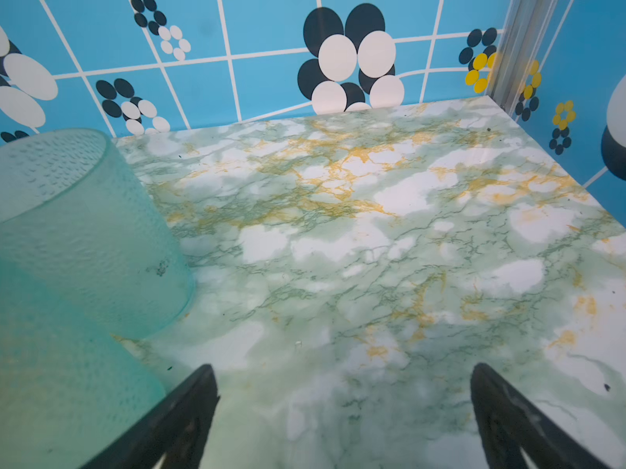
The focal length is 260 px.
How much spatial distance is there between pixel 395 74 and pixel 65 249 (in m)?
0.41

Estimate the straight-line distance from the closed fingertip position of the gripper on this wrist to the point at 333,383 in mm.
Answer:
76

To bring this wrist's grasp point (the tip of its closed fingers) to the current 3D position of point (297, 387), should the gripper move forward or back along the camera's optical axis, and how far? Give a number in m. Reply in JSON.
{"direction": "forward", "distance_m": 0.069}

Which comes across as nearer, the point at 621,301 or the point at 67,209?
the point at 67,209

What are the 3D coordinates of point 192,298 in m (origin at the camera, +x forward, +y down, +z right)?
(0.217, 0.046, -0.091)

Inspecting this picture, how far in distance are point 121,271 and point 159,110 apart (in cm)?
36.0

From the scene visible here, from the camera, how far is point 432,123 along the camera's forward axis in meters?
0.33

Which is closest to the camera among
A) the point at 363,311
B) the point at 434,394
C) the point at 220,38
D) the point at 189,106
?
the point at 434,394

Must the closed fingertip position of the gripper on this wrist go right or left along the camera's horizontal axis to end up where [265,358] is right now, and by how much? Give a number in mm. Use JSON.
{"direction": "left", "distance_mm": 40}

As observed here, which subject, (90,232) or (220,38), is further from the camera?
(220,38)

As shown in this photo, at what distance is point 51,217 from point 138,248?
0.04 metres

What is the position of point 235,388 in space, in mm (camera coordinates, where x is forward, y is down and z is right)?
(171, 89, -46)

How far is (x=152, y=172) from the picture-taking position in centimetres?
34.2

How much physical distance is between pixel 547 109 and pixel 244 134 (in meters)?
0.41

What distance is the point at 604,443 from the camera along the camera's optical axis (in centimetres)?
11.9

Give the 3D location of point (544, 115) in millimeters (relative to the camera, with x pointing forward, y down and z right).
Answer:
(322, -152, 316)

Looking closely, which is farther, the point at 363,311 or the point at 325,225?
the point at 325,225

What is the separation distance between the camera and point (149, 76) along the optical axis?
0.40m

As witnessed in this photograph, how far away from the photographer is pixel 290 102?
41.5cm

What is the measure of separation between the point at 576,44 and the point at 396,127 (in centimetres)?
21.9

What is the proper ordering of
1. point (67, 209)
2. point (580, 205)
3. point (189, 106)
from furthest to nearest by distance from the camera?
1. point (189, 106)
2. point (580, 205)
3. point (67, 209)

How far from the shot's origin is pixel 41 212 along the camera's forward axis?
0.389 ft

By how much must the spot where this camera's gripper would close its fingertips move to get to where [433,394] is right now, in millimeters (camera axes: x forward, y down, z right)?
(53, 39, 60)

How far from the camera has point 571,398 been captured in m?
0.13

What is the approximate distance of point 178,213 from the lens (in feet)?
0.94

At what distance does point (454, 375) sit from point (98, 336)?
0.19 metres

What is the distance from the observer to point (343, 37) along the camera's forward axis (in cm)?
35.4
